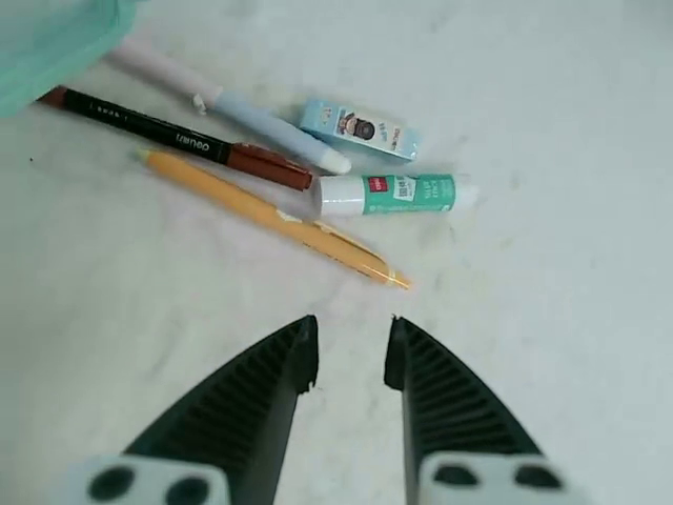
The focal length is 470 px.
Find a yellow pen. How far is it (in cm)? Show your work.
Location: (273, 216)
Edge pixels: (139, 152), (409, 281)
Size in the image = √((409 − 139)² + (281 − 152)²) = 299 px
Real size ≈ 15.6 cm
Depth = focal length × real size / size in the image = 470 × 15.6 / 299 = 24.5 cm
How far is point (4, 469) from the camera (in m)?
0.209
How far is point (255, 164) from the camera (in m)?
0.239
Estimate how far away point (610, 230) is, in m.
0.313
